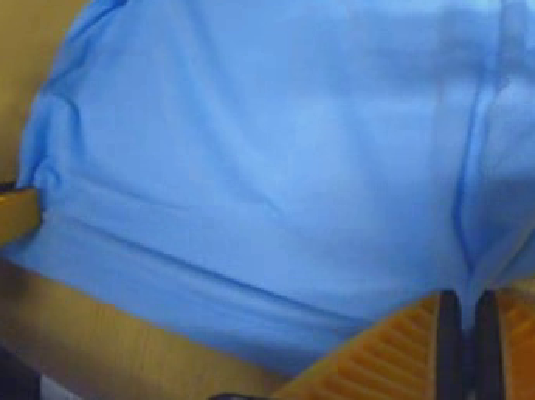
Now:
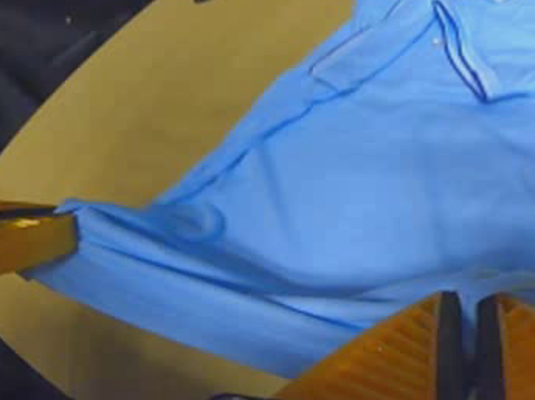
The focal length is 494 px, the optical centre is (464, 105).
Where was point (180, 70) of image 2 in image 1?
out of view
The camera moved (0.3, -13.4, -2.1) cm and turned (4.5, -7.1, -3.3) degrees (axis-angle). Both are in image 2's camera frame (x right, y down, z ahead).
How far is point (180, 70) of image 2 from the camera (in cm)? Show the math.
In image 1: out of view, so can't triangulate
Depth ≈ 58.6 cm
